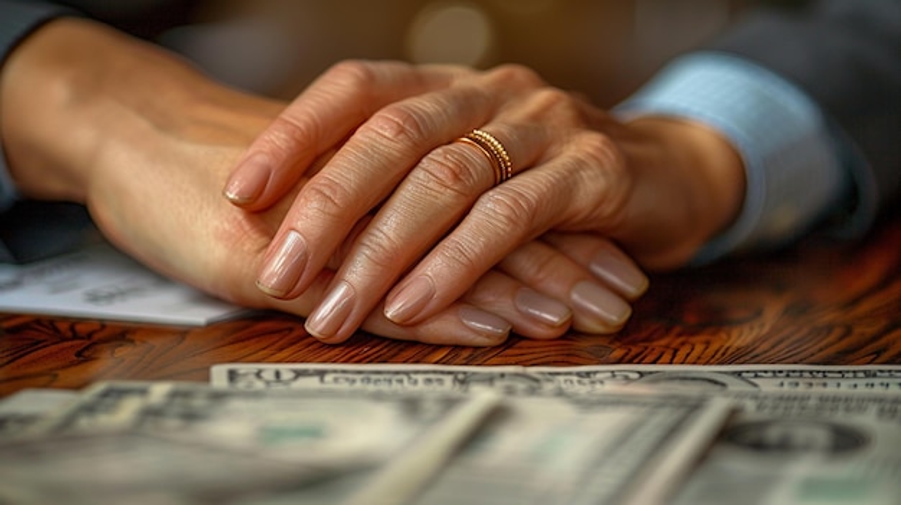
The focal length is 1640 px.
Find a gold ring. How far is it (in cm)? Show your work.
Location: (491, 153)
Edge pixels: (472, 131), (510, 177)
Apparent span = sqrt((510 - 472)**2 + (177 - 131)**2) = 60 px
Actual span ~ 2.0 cm
Depth = focal length * actual span / apparent span = 1640 * 2.0 / 60 = 54.7 cm
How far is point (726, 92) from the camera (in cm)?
72.2
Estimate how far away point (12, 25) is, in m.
0.669
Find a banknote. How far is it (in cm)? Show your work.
Location: (261, 420)
Edge pixels: (36, 425), (490, 394)
Apparent span = sqrt((490 - 36)**2 + (425 - 394)**2) = 455 px
Actual span ~ 12.1 cm
Depth = focal length * actual span / apparent span = 1640 * 12.1 / 455 = 43.6 cm
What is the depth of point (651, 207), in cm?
60.9
